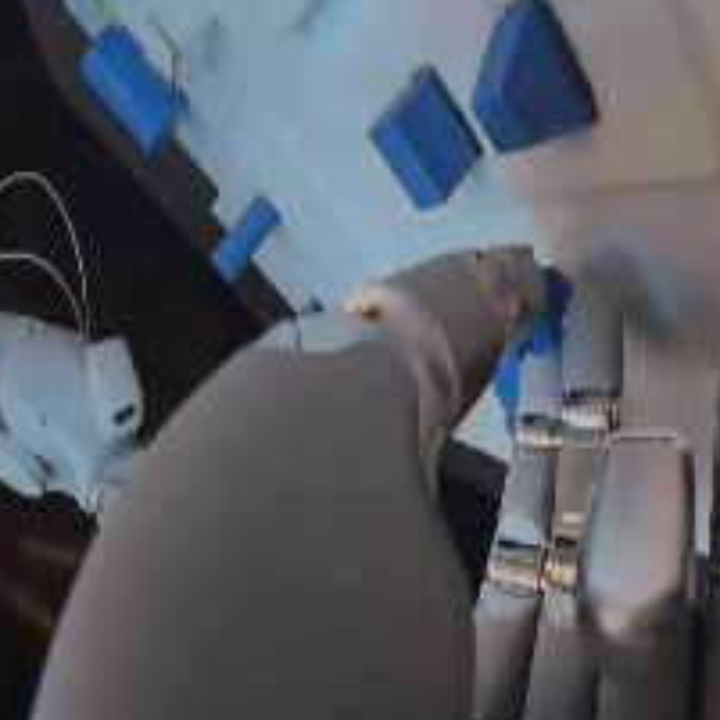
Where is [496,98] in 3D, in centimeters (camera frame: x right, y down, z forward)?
(2.1, -3.5, 7.6)

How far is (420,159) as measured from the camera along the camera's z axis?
10.8cm

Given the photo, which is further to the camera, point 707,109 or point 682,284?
point 682,284

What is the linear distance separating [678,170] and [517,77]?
0.03 metres

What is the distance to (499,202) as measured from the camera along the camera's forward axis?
12.8 cm

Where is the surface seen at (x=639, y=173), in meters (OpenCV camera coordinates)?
(0.053, -0.031, 0.084)

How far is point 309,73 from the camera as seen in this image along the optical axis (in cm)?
15.4

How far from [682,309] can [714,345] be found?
0.01m

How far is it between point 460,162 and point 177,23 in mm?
131

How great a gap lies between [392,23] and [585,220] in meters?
0.06

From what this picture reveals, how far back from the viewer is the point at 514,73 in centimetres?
7.6

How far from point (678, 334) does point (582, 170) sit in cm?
4.5

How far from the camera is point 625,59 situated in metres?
0.07

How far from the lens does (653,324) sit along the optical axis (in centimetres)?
11.4

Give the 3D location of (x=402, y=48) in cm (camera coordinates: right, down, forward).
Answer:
(0.9, -6.2, 11.4)

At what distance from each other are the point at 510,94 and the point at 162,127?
23.4cm

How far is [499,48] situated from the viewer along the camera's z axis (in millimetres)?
77

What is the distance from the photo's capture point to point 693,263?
0.301ft

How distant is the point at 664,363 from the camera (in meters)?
0.12
